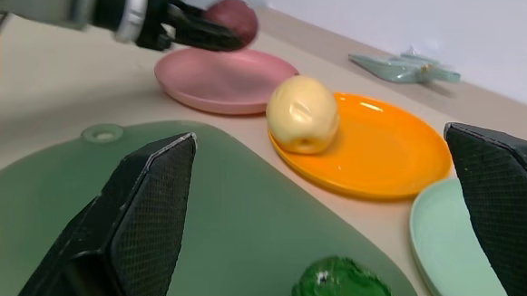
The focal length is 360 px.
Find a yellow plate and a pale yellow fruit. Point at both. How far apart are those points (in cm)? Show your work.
Yellow plate: pixel (385, 155), depth ~ 38.6 cm
Pale yellow fruit: pixel (303, 117), depth ~ 33.8 cm
Offset in the image plane ~ 10.0 cm
Depth offset = 38.6 - 33.8 = 4.8 cm
Straight-line distance = sqrt(offset in the image plane**2 + depth offset**2) = sqrt(10.0**2 + 4.8**2) = 11.1 cm
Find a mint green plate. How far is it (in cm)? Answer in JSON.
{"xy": [436, 254], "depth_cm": 26.3}
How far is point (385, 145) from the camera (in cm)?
40.4
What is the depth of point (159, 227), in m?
0.073
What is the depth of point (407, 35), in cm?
71.8
